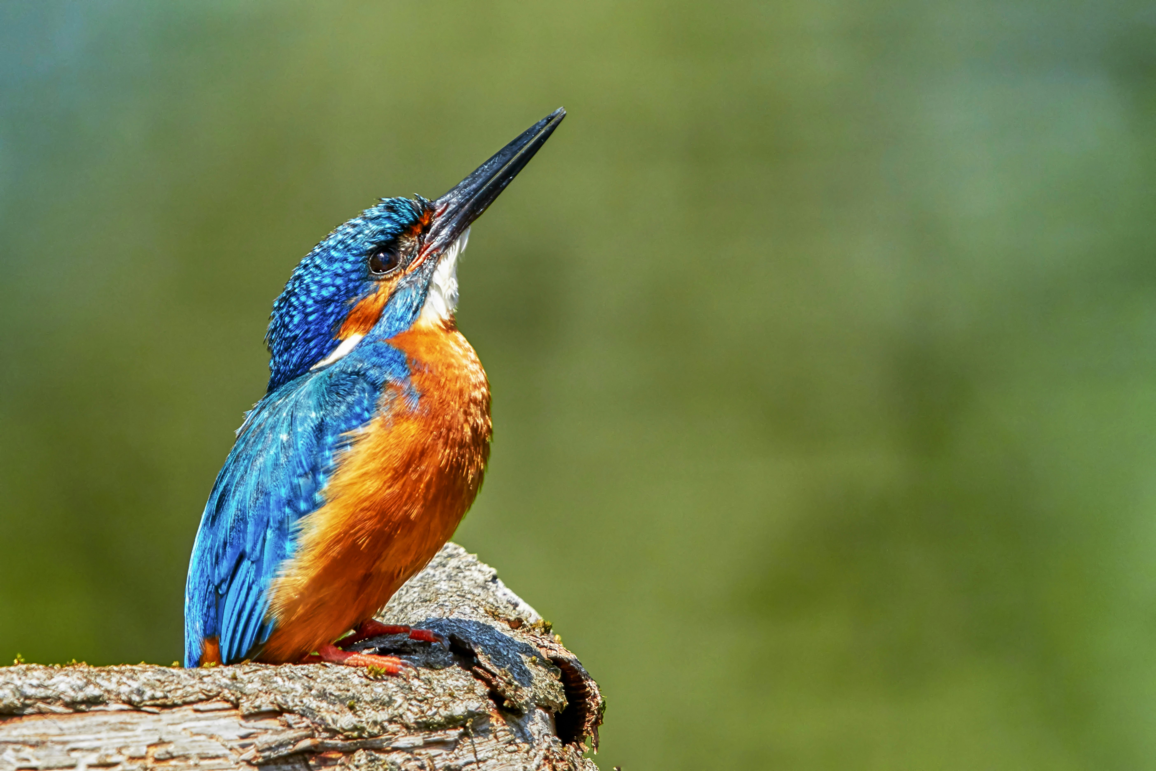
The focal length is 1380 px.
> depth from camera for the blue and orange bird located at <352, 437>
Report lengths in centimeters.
28.8 cm
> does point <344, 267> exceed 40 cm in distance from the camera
Nope
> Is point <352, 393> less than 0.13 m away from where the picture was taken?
Nope
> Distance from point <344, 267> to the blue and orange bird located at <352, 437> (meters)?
0.053 m
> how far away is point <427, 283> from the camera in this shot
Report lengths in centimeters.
32.9 cm
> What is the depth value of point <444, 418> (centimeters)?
29.5 cm
